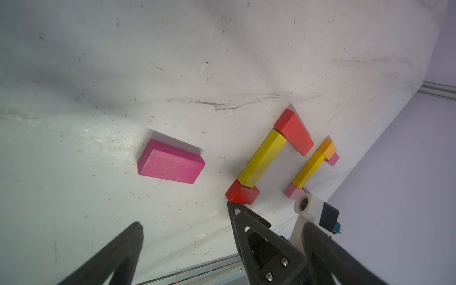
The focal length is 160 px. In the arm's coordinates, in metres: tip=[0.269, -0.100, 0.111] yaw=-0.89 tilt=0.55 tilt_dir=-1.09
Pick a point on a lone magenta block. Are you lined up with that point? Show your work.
Lone magenta block: pixel (170, 161)
Where the gripper would land: (179, 154)
Gap right in the picture ≈ -0.010 m
Gap up in the picture ≈ -0.003 m
Picture right, in the arm's axes = (cos(yaw), sin(yaw)) = (cos(-0.89), sin(-0.89)) = (0.629, -0.777)
Picture up, in the arm's axes = (-sin(yaw), cos(yaw)) = (0.777, 0.629)
Move = gap right · picture right + gap up · picture up = -0.010 · (0.629, -0.777) + (-0.003) · (0.777, 0.629) = (-0.009, 0.006) m
Target = tip + move = (0.269, -0.100) + (-0.009, 0.006) = (0.260, -0.094) m
Distance to move = √((-0.009)² + 0.006²) = 0.011 m
Lined up (within 0.02 m)? 0.011 < 0.02, so yes
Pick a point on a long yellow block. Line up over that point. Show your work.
Long yellow block: pixel (262, 158)
Where the gripper would land: (179, 154)
Gap right in the picture ≈ 0.114 m
Gap up in the picture ≈ -0.051 m
Picture right, in the arm's axes = (cos(yaw), sin(yaw)) = (cos(-0.89), sin(-0.89)) = (0.629, -0.777)
Picture up, in the arm's axes = (-sin(yaw), cos(yaw)) = (0.777, 0.629)
Move = gap right · picture right + gap up · picture up = 0.114 · (0.629, -0.777) + (-0.051) · (0.777, 0.629) = (0.032, -0.121) m
Target = tip + move = (0.269, -0.100) + (0.032, -0.121) = (0.301, -0.221) m
Distance to move = √(0.032² + (-0.121)²) = 0.125 m
Already lined up (within 0.02 m)? 0.125 ≥ 0.02, so no
